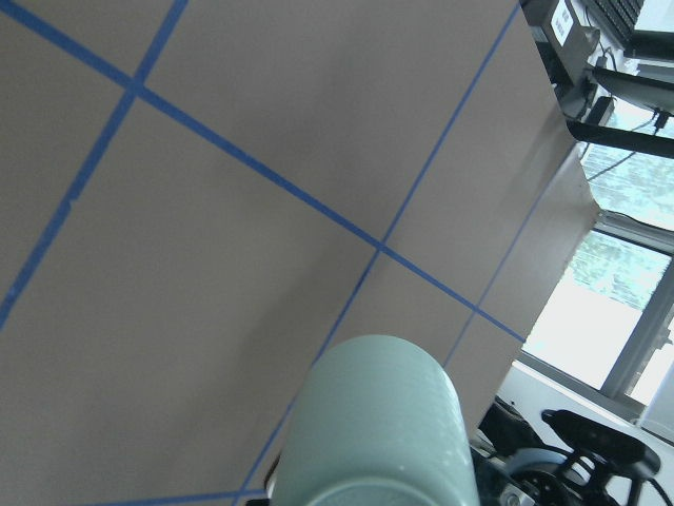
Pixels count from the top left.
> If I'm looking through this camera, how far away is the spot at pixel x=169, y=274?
0.464 metres
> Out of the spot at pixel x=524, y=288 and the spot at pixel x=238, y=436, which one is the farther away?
the spot at pixel x=524, y=288
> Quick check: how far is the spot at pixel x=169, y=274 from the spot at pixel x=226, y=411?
0.216 metres
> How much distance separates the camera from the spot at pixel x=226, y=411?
0.593 metres
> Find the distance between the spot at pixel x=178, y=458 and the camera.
0.567 metres
